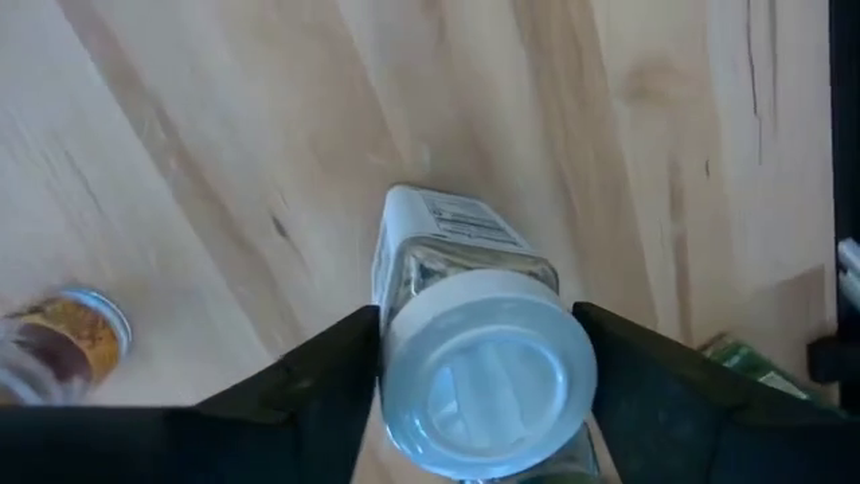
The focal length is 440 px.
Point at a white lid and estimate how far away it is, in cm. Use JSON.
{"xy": [487, 377], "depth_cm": 8.7}
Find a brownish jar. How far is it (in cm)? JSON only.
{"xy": [61, 342], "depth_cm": 16.4}
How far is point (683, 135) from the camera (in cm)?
19.8
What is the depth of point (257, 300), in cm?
19.3
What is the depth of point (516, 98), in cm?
18.2
